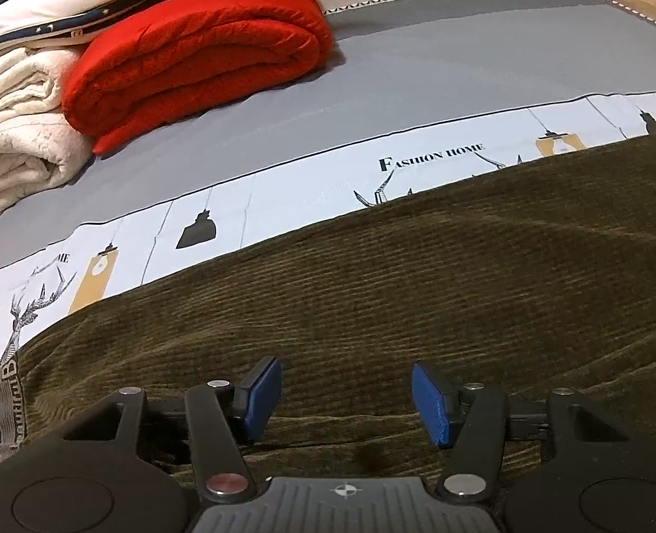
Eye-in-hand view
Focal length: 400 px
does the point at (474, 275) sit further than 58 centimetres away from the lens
No.
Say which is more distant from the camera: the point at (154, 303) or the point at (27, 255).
The point at (27, 255).
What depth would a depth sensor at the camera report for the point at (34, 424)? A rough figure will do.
33 centimetres.
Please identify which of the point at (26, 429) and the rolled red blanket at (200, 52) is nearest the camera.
The point at (26, 429).
